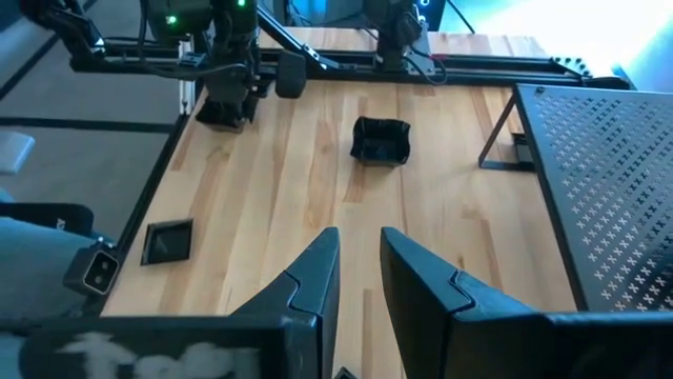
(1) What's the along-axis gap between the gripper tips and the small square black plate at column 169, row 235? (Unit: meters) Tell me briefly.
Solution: Around 0.320 m to go.
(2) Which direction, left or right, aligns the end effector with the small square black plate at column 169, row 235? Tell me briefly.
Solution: Left, as far as I can tell.
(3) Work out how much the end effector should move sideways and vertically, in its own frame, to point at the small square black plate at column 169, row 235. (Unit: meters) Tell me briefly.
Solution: Move the gripper 0.238 m left and 0.170 m down.
